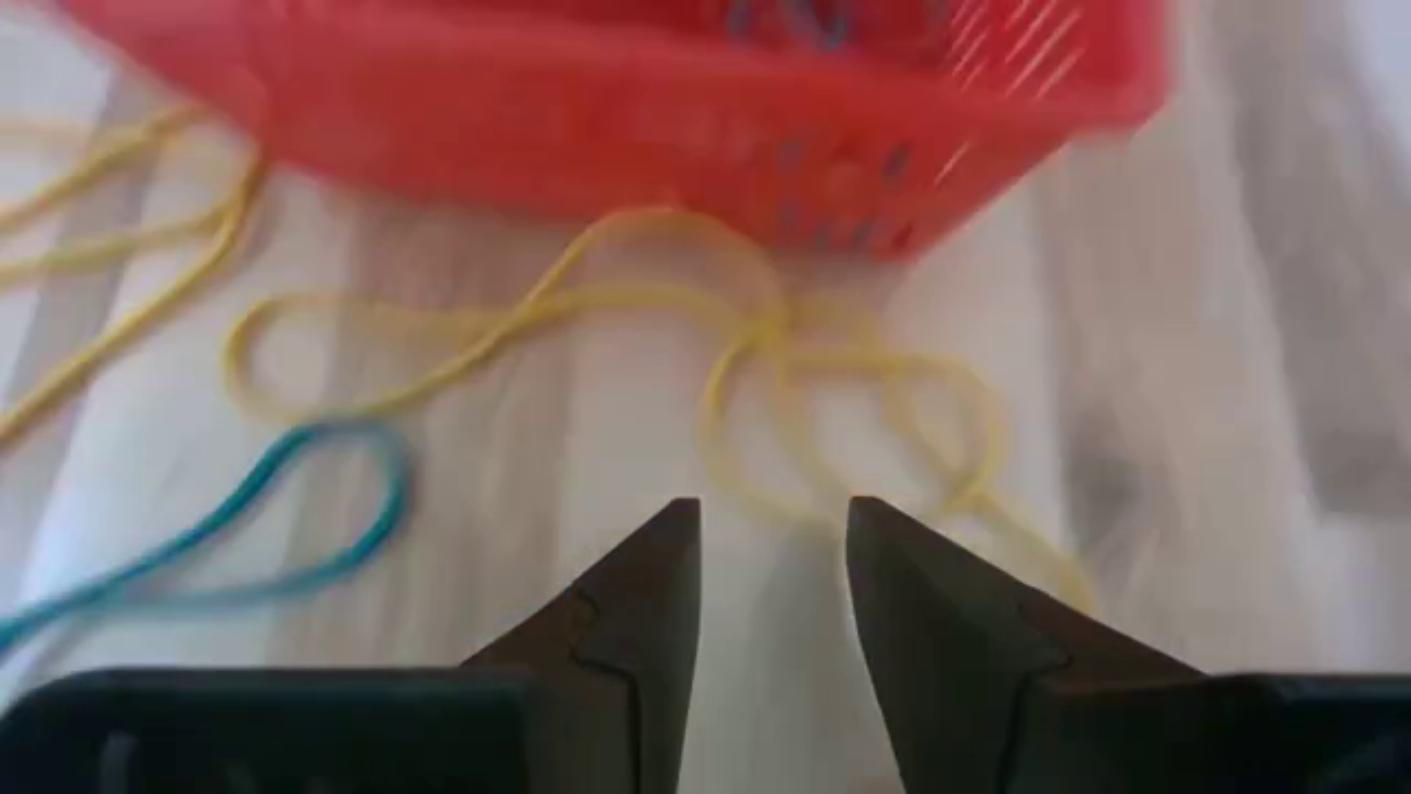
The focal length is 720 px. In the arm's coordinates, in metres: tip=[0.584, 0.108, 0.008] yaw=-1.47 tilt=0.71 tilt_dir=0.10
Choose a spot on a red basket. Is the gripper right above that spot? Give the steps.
Red basket: at (545, 106)
Spot straight below the gripper: (772, 538)
Gap right in the picture ≈ -0.033 m
Gap up in the picture ≈ 0.053 m
Picture right, in the arm's axes = (cos(yaw), sin(yaw)) = (cos(-1.47), sin(-1.47)) = (0.101, -0.995)
Picture up, in the arm's axes = (-sin(yaw), cos(yaw)) = (0.995, 0.101)
Move = gap right × picture right + gap up × picture up = -0.033 × (0.101, -0.995) + 0.053 × (0.995, 0.101) = (0.049, 0.038) m
Goal = tip + move = (0.584, 0.108) + (0.049, 0.038) = (0.633, 0.146) m
Length of the move = √(0.049² + 0.038²) = 0.062 m
Lined up (within 0.02 m)? 0.062 ≥ 0.02, so no
